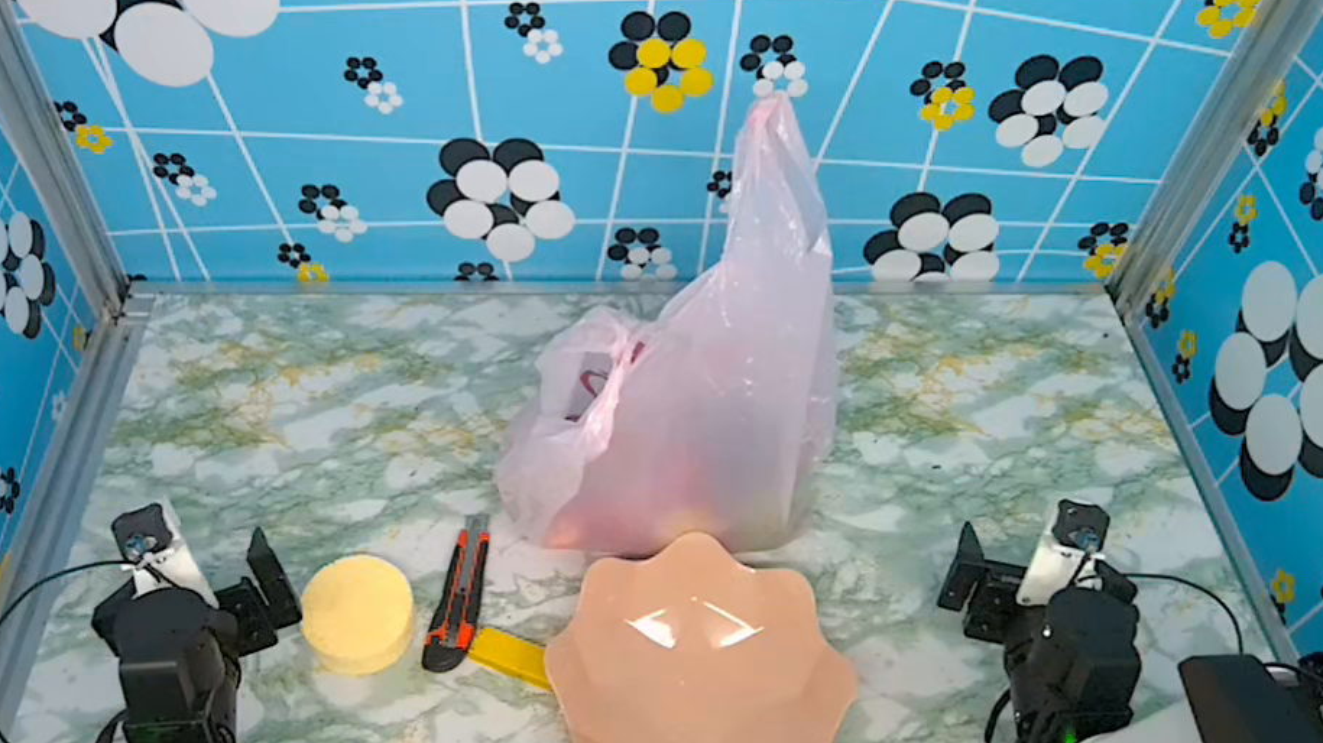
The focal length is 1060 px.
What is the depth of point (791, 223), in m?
0.834
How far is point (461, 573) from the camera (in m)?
0.989
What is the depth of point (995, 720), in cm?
84.8
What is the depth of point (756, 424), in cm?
90.4
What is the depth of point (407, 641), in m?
0.944
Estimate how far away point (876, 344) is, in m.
1.184
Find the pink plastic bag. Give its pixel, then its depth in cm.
(697, 417), 90.1 cm
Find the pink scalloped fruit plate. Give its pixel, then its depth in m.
(694, 681), 0.927 m
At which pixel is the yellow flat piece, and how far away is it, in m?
(502, 652), 0.938 m
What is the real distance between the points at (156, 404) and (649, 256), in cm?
57.4
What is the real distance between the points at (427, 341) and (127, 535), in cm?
49.2
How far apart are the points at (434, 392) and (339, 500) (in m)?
0.160
